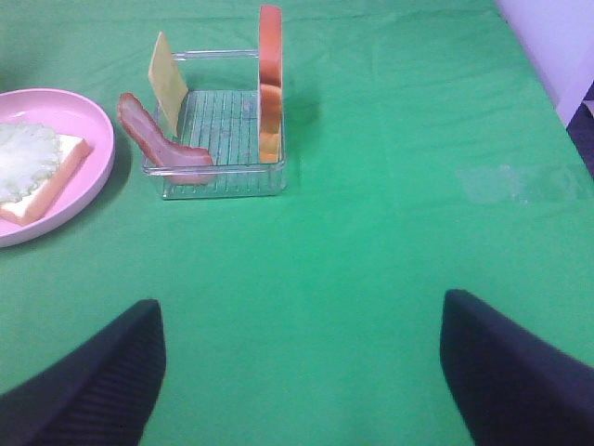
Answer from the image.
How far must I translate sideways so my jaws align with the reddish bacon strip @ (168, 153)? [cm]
Left 11.7 centimetres

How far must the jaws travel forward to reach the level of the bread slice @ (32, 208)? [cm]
Approximately 30.3 centimetres

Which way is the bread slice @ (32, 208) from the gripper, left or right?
Left

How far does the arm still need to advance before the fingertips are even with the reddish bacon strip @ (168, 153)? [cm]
Approximately 33.7 centimetres

